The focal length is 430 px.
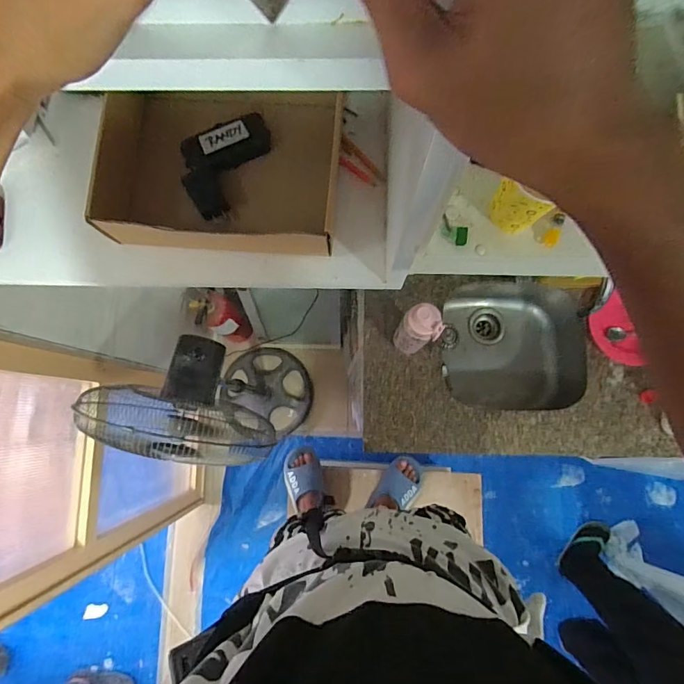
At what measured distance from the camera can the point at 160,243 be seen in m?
0.543

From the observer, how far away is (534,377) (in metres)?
1.374

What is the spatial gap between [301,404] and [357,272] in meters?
1.569

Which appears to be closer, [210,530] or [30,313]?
[30,313]

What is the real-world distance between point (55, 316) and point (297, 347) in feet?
3.704

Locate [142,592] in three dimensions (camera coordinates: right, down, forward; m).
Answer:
(-0.902, 1.131, 1.962)

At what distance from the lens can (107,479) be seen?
1265 mm

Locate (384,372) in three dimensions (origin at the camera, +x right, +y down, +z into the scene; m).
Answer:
(0.109, 0.078, 1.126)

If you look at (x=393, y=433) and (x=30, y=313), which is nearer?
(x=30, y=313)

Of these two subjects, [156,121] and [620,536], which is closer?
[156,121]

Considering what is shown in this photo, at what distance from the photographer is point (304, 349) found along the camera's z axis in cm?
200.7

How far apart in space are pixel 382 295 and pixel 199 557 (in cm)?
154.3

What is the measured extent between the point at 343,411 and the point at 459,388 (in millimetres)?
713

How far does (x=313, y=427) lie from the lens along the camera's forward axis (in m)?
2.035

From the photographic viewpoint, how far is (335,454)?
202.1cm

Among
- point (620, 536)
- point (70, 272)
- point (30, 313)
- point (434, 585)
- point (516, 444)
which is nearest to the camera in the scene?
point (434, 585)

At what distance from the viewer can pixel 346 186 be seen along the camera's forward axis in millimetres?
553

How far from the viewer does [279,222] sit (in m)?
0.547

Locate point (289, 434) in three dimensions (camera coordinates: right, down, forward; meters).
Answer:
(-0.247, 0.437, 2.048)

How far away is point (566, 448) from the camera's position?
110.0 centimetres

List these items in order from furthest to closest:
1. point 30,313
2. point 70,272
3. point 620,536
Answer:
1. point 620,536
2. point 30,313
3. point 70,272

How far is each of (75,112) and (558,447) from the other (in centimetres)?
118.6

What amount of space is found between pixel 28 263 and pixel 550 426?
1.125 m
